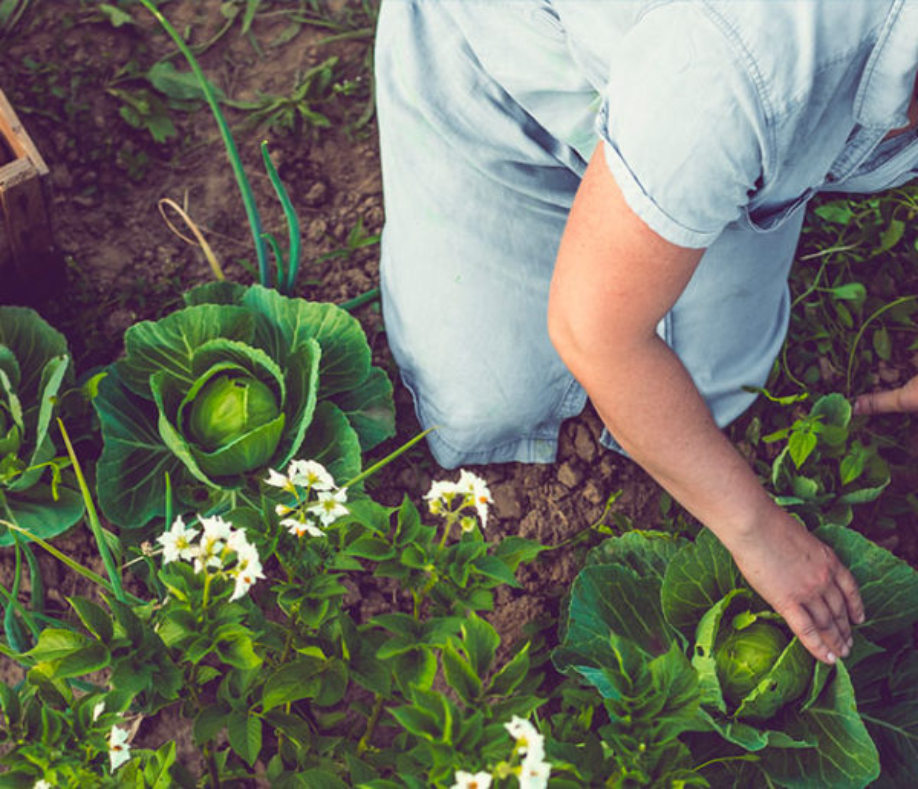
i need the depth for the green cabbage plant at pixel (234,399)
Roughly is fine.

Around 167 cm

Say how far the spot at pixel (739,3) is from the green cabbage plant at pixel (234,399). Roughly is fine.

Around 75 cm

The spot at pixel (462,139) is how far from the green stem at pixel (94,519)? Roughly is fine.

Around 60 cm

